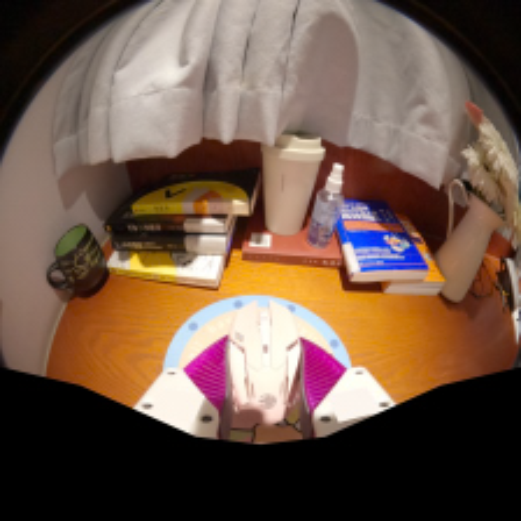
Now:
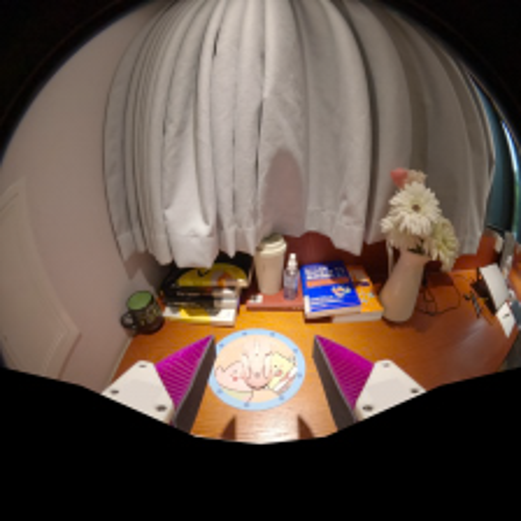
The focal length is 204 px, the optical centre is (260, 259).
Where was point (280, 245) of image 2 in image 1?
[315, 146]
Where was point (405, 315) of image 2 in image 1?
[462, 293]
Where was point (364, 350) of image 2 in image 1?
[427, 338]
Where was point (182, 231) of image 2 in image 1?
[133, 90]
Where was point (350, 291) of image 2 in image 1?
[409, 246]
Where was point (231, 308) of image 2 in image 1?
[215, 254]
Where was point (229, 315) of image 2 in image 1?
[210, 266]
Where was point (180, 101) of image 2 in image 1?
out of view
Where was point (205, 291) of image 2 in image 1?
[174, 223]
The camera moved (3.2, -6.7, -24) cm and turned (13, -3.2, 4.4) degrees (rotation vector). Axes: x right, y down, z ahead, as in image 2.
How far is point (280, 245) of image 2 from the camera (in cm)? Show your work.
Same point in image 1: (315, 146)
Lens distortion: too large to triangulate
Depth by eye ≈ 49.9 cm
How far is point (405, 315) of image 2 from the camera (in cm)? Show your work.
Same point in image 1: (462, 293)
Lens distortion: too large to triangulate
Depth by eye ≈ 43.6 cm
